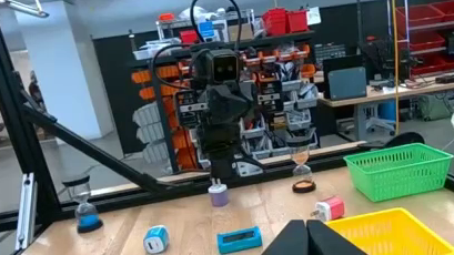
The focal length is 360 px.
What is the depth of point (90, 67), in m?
4.203
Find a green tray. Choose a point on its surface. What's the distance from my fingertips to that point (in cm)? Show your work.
Where the fingertips would meet: at (305, 233), depth ≈ 10.9 cm
Green tray: at (402, 171), depth ≈ 57.1 cm
Ahead = object depth - fingertip depth = 57.1 - 10.9 = 46.2 cm
Right of the fingertips ≈ 20.0 cm
Down from the fingertips ≈ -2.0 cm
Total distance = √(ahead² + right² + down²) = √(46.2² + 20.0² + (-2.0)²) = 50.4 cm
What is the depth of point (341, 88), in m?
2.212
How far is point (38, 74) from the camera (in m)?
4.147
